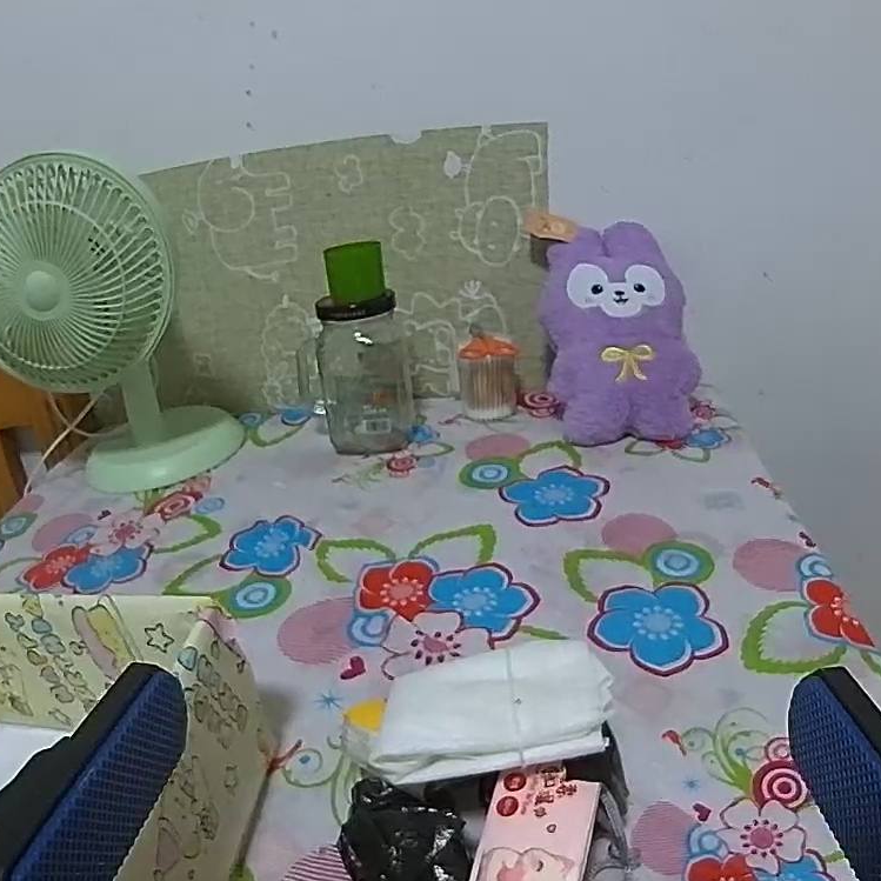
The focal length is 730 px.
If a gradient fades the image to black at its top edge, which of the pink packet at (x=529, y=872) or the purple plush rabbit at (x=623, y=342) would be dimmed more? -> the purple plush rabbit
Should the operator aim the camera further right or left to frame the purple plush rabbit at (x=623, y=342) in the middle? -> right
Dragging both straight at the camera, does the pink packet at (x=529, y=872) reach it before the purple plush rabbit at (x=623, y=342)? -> yes
